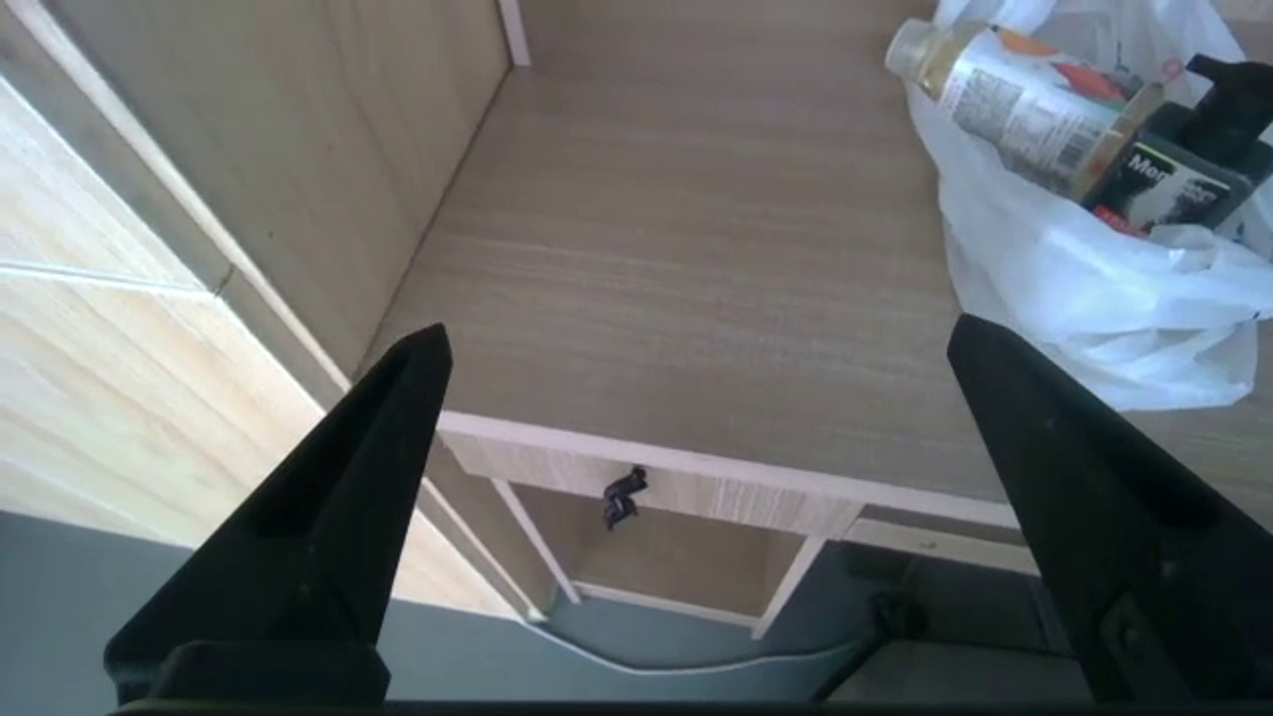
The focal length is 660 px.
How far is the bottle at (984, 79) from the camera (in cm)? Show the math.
Real size ≈ 13.9 cm
Opposite edges: (895, 35), (1100, 137)
Apparent size = √((1100 − 895)² + (137 − 35)²) = 229 px
Depth = focal length × real size ÷ apparent size = 660 × 13.9 ÷ 229 = 40.1 cm
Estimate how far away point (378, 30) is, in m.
0.332
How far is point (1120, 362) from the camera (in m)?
0.301
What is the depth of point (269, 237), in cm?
28.1
